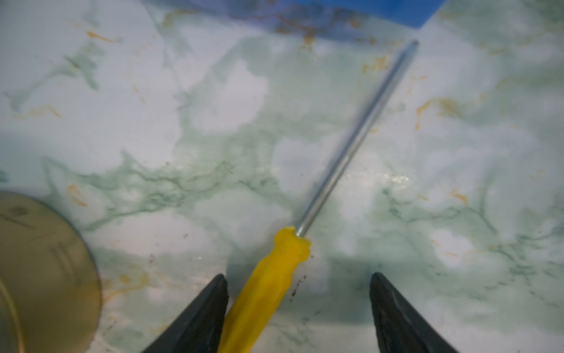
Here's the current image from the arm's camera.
(1) Depth reading at pixel column 231, row 58?
Options: 0.042 m | 0.092 m
Solution: 0.092 m
(2) Check whether the distance from the camera to pixel column 174, row 187 is below 0.042 m.
Options: Yes | No
Solution: No
(3) Find the depth of pixel column 274, row 179.
Options: 0.096 m | 0.189 m | 0.374 m
Solution: 0.096 m
(4) depth of pixel column 341, row 244
Options: 0.057 m | 0.098 m
Solution: 0.098 m
(5) How far back from the lens is pixel column 306, row 326?
Options: 0.148 m | 0.101 m | 0.069 m | 0.217 m
Solution: 0.101 m
(6) What depth would a depth sensor at the camera report for pixel column 179, row 121?
Options: 0.094 m | 0.046 m
Solution: 0.094 m
